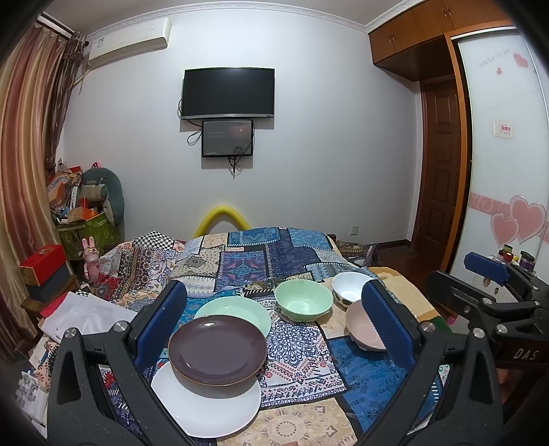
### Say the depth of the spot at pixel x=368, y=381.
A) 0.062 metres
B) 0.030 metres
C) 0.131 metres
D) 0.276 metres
D

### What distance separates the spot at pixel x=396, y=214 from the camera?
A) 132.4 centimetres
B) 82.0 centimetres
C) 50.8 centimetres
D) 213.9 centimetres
D

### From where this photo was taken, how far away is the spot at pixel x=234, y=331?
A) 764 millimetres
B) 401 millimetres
B

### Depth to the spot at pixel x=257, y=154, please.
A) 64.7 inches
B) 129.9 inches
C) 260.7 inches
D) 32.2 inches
A

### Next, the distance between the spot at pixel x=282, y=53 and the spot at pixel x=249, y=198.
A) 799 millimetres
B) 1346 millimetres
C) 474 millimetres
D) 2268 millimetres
B

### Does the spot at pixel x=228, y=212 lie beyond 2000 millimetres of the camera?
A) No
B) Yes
A

